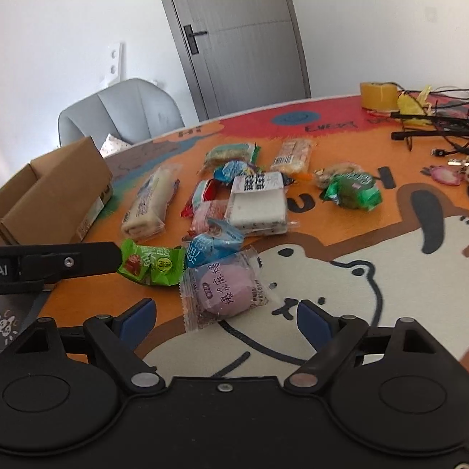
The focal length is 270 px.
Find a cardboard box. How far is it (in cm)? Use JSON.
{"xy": [52, 202], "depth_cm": 25.3}
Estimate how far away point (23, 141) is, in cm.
176.3
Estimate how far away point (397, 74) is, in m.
0.734
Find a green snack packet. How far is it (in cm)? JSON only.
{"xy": [144, 264], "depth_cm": 20.7}
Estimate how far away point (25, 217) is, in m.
0.216
